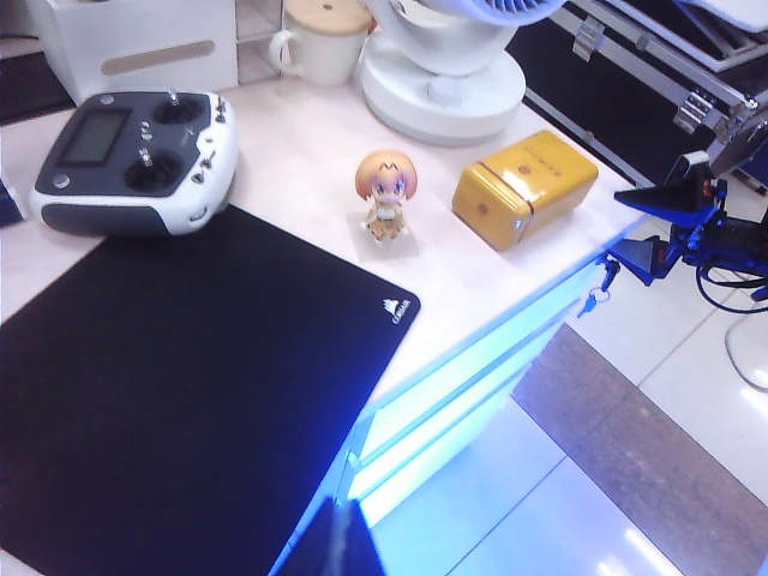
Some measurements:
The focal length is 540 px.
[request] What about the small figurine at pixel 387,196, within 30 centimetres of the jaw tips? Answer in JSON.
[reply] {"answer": false}
